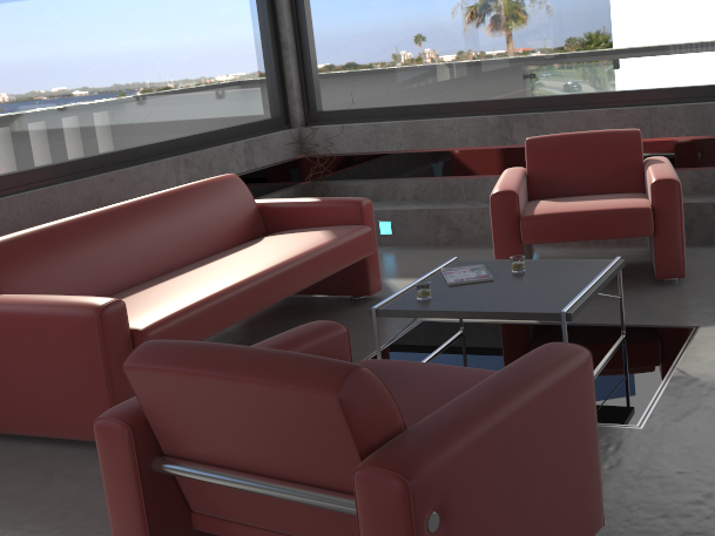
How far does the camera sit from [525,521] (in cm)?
291

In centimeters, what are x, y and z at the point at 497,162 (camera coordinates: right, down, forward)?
(112, -85, 826)

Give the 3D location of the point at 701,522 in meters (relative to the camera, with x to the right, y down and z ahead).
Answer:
(1.14, 0.84, 3.39)

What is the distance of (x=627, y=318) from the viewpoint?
5.72 m

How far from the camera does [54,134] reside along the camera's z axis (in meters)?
6.76

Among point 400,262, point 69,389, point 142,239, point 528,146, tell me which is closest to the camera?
point 69,389

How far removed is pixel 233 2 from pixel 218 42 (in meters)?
0.40

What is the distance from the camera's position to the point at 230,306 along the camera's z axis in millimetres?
5253

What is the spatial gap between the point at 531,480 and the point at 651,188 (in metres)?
3.68

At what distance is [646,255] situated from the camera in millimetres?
7130

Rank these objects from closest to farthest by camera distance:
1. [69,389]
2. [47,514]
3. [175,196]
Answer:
1. [47,514]
2. [69,389]
3. [175,196]

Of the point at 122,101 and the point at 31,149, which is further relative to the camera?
the point at 122,101

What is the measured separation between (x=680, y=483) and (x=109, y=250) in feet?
10.9

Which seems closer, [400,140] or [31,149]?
[31,149]

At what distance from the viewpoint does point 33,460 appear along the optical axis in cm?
475

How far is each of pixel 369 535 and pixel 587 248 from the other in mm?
5303

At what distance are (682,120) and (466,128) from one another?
1.73 m

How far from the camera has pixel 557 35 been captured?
7970 millimetres

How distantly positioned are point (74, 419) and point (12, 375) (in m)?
0.37

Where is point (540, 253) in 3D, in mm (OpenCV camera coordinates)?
(1341, -102, 7549)

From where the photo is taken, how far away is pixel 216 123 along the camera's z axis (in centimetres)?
825

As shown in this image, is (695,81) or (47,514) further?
(695,81)

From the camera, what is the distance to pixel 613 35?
777 centimetres
